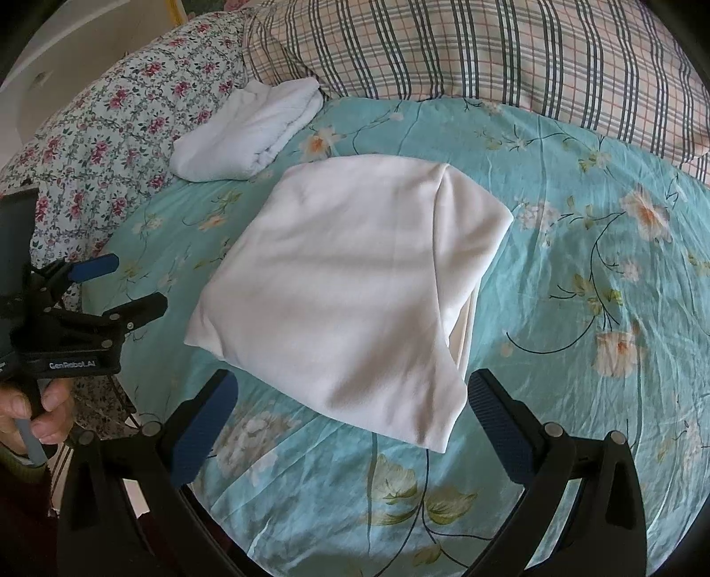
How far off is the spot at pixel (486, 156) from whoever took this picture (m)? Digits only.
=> 0.337
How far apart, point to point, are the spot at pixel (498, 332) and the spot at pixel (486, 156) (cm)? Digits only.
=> 27.6
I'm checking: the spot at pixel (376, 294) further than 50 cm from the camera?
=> No.
